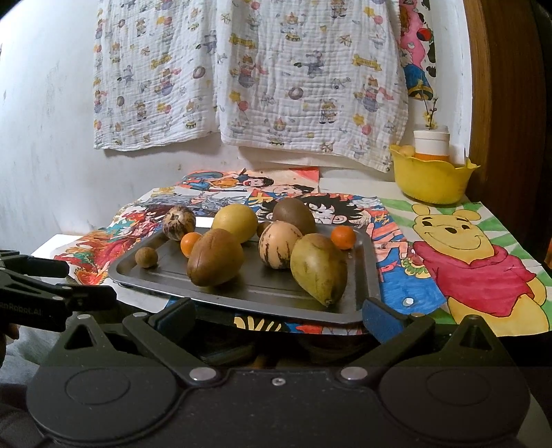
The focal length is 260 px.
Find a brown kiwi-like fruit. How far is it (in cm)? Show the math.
Location: (290, 210)
Endpoints: (276, 204), (315, 224)
Apparent size = √((315 − 276)² + (224 − 204)²) = 44 px
Actual size ≈ 5.9 cm
Distance from the camera = focal length × actual size / apparent size = 260 × 5.9 / 44 = 34.9 cm
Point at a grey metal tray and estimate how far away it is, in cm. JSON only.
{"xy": [263, 289], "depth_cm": 26.1}
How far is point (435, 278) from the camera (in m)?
0.259
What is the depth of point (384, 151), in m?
0.575
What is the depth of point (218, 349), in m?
0.208
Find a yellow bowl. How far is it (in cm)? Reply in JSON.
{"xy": [428, 181], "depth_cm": 43.8}
